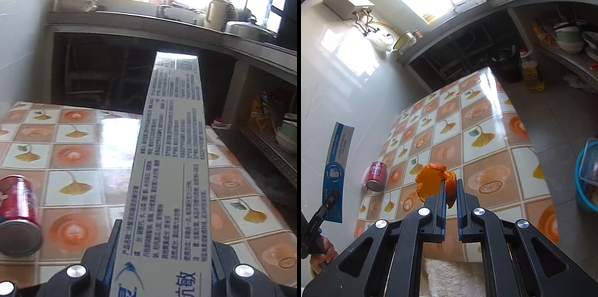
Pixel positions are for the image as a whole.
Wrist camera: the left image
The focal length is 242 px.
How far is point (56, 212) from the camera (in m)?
0.334
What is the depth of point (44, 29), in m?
0.898
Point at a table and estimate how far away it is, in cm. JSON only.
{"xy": [62, 156], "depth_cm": 45.7}
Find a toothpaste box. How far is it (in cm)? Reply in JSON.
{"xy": [169, 203], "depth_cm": 9.6}
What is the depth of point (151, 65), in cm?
142.2
